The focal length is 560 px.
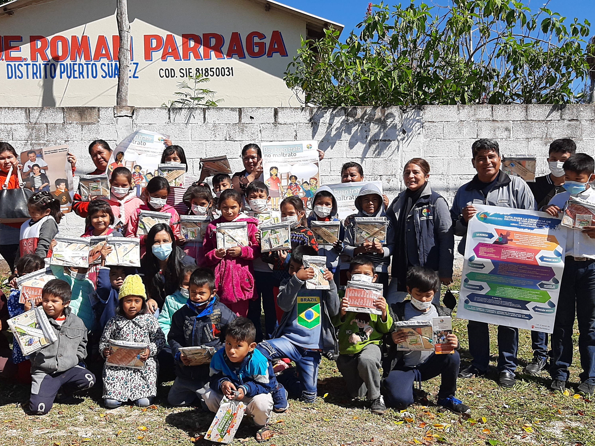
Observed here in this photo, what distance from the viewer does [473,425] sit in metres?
3.96

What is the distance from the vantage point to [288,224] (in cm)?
453

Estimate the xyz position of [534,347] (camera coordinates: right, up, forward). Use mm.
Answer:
(2060, -1088, 5040)

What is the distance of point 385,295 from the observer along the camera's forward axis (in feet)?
16.1

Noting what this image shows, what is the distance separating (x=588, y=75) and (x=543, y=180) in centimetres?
364

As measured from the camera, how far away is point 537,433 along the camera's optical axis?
3871 mm

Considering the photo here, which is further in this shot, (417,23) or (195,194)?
(417,23)

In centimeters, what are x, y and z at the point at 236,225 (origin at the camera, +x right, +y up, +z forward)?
(-51, -2, 466)

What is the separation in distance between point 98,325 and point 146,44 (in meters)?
9.24

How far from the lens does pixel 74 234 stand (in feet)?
24.9

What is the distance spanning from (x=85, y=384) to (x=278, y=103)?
30.9 feet

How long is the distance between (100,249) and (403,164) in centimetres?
451

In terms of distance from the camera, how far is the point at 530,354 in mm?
5399

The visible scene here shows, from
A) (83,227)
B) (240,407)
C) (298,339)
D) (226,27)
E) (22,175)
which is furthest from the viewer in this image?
(226,27)

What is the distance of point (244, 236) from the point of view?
4.69m

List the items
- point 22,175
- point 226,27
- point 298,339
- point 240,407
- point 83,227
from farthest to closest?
point 226,27 → point 83,227 → point 22,175 → point 298,339 → point 240,407

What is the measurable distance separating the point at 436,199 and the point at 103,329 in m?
2.86

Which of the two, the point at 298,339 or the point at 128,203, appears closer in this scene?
the point at 298,339

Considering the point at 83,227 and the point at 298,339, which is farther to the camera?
the point at 83,227

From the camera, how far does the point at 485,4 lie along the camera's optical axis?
303 inches

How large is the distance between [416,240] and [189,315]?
1914mm

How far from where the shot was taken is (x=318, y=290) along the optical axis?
438 centimetres

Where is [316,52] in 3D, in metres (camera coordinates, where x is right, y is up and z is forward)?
(0.30, 2.75, 9.10)
